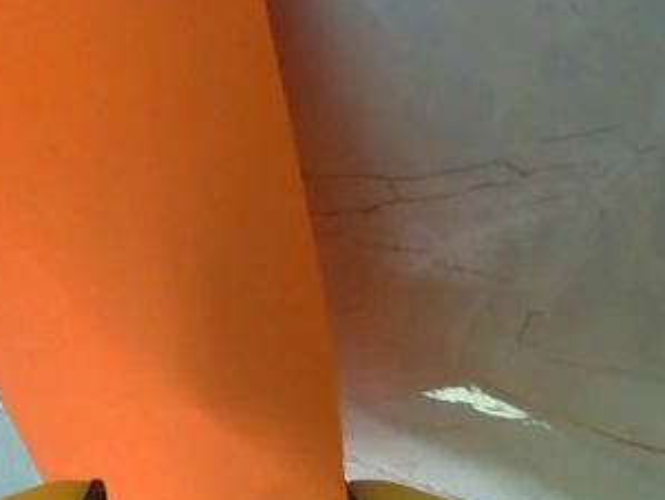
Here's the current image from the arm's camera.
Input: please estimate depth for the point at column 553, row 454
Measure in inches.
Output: The point at column 553, row 454 sits about 3.7 in away.
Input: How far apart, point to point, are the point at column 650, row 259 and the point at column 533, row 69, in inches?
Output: 0.7 in or so.
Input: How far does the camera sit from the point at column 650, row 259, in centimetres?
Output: I'd say 7.4 cm.
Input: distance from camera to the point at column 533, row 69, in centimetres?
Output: It's about 6.9 cm away.
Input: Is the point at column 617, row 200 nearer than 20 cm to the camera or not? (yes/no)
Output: Yes.
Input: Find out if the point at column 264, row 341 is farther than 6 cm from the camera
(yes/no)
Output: Yes.
